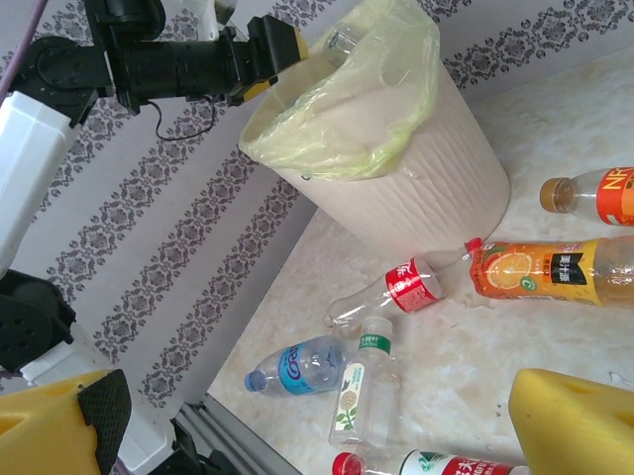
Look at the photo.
**Question:** For avoiding the orange-juice bottle seen at 599,197, which lateral direction is correct for the gripper?
[A] left
[B] right
**Answer:** A

**Question:** To align with the stationary gripper, must the gold-brown cap seen at 549,200 move right?
[A] Yes
[B] No
**Answer:** B

**Question:** Toward which side of the image, left or right, must the orange-label bottle seen at 507,271 move to be horizontally centred?
[A] left
[B] right
**Answer:** A

